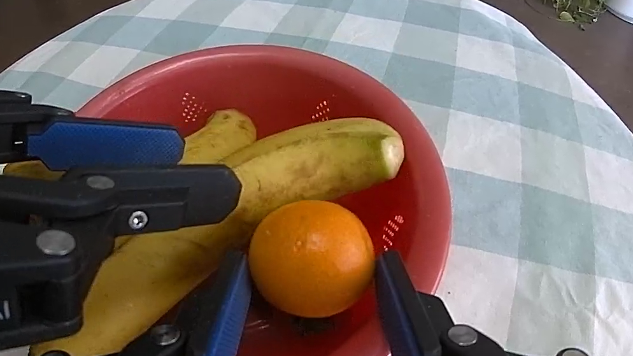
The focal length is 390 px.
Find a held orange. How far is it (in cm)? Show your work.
Position in the image: (311, 260)
Opposite edges: (248, 256), (374, 263)
Apparent size = √((374 - 248)² + (263 - 256)²) = 126 px
Real size ≈ 3.6 cm
Depth = focal length × real size / apparent size = 390 × 3.6 / 126 = 11.1 cm
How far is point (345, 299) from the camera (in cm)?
10.4
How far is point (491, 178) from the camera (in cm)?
21.7
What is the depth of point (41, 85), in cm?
29.4
